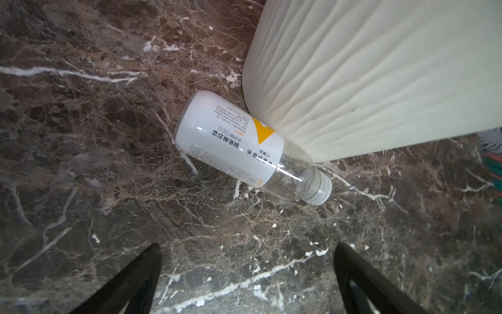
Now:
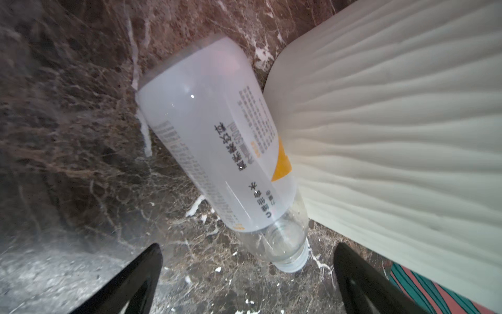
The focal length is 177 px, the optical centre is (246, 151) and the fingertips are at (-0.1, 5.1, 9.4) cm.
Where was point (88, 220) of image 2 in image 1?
[184, 219]
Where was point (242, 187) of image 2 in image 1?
[244, 156]
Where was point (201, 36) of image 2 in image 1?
[192, 95]
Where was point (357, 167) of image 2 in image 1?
[304, 106]
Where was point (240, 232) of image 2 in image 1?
[264, 185]
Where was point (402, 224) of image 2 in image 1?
[344, 120]
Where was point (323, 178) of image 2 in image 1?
[298, 125]
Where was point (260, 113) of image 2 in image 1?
[232, 114]
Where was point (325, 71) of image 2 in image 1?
[262, 65]
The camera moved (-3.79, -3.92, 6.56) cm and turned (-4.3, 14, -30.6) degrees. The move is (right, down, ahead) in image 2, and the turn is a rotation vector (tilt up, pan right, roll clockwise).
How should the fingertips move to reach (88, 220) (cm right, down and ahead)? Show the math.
In image 1: (184, 219)
Lens distortion: small
Without the rotation = (184, 219) rotated by (4.3, -14, 30.6) degrees = (106, 156)
Disparity in y = 156 - 220 = -64 px
Pixels from centre = 156 - 151 = 5 px
Depth = (focal length * move down - pixels from centre * move ahead) / disparity = (177 * (-3.92) - 5 * 6.56) / (-64) = (-693.84 - 32.8) / (-64) = -726.64 / (-64) = 11.4 cm
Right of the camera ≈ -10.2 cm
Down from the camera ≈ 4.2 cm
Offset = (right, down, depth) - fingertips = (-10.2, 4.2, 11.4) - (-0.1, 5.1, 9.4) = (-10.1, -0.9, 2.0) cm
Is that point where the fingertips would close? no
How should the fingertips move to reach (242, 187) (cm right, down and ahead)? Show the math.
In image 1: (244, 156)
Lens distortion: small
Without the rotation = (244, 156) rotated by (4.3, -14, 30.6) degrees = (203, 130)
Disparity in y = 130 - 187 = -57 px
Pixels from centre = 130 - 151 = -21 px
Depth = (focal length * move down - pixels from centre * move ahead) / disparity = (177 * (-3.92) - (-21) * 6.56) / (-57) = (-693.84 - (-137.76)) / (-57) = -556.08 / (-57) = 9.8 cm
Right of the camera ≈ -0.2 cm
Down from the camera ≈ 1.8 cm
Offset = (right, down, depth) - fingertips = (-0.2, 1.8, 9.8) - (-0.1, 5.1, 9.4) = (-0.1, -3.3, 0.4) cm
Is that point where the fingertips would close? no
